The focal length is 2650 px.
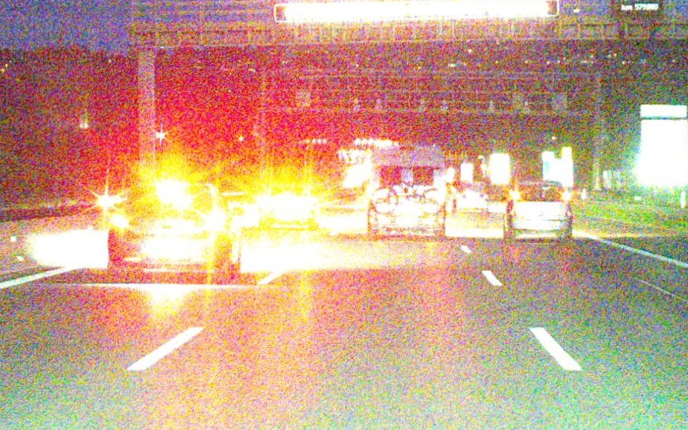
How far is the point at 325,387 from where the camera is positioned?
1893 centimetres

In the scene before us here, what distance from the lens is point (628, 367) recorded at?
21429 millimetres

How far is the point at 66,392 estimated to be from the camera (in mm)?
18479

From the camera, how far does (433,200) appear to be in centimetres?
6660

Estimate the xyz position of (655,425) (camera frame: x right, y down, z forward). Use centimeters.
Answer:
(193, 130, 1637)

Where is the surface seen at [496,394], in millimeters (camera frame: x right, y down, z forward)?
(1079, 1262, 18743)

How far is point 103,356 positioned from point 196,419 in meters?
6.00

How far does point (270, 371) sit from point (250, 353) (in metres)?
2.26

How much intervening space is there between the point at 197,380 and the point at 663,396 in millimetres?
3471

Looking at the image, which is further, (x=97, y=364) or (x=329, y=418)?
(x=97, y=364)

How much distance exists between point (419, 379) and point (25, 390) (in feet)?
10.2

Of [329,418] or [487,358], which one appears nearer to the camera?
[329,418]

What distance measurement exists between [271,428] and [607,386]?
13.6ft

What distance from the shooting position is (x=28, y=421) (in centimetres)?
1633

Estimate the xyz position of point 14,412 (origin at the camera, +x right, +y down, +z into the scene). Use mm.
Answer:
(-2104, 1251, 16997)

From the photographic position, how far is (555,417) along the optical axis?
16.8 metres

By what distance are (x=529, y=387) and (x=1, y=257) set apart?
21416mm

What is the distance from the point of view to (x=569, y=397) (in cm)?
1825

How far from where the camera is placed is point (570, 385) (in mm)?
19442

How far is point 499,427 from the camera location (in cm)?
1615
